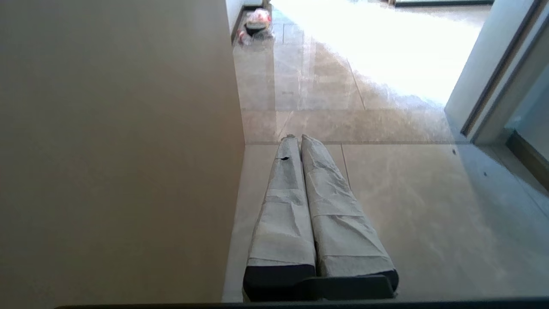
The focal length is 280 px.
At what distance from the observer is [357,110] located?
131.6 cm

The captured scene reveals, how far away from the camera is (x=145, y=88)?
325mm

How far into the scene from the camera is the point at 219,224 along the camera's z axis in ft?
2.27

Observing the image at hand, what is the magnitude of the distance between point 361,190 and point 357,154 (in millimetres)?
183

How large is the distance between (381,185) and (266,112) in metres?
0.62

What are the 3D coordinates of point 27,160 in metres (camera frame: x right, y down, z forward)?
(-0.155, 0.001, 0.174)

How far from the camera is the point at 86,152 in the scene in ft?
0.75

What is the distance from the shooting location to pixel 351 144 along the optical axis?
44.96 inches

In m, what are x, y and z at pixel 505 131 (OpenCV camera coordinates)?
(0.885, -0.108, 1.080)

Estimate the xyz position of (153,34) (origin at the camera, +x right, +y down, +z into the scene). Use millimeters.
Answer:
(-151, -155, 346)

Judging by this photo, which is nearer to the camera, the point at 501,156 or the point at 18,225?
the point at 18,225

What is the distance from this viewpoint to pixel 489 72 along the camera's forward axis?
1.00 metres

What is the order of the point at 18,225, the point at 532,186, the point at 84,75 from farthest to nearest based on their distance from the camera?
the point at 532,186 > the point at 84,75 > the point at 18,225

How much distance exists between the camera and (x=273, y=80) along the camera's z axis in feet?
5.08

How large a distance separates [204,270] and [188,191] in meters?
0.19

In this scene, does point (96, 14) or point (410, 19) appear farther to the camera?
point (410, 19)

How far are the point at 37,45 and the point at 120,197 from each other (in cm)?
14.5

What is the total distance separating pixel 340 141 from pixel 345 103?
0.29 meters

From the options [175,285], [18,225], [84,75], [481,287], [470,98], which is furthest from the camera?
[470,98]

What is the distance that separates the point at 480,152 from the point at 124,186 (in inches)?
49.24

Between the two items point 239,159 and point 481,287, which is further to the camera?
point 239,159

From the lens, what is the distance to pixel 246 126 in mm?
1248

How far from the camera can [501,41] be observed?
94.8cm
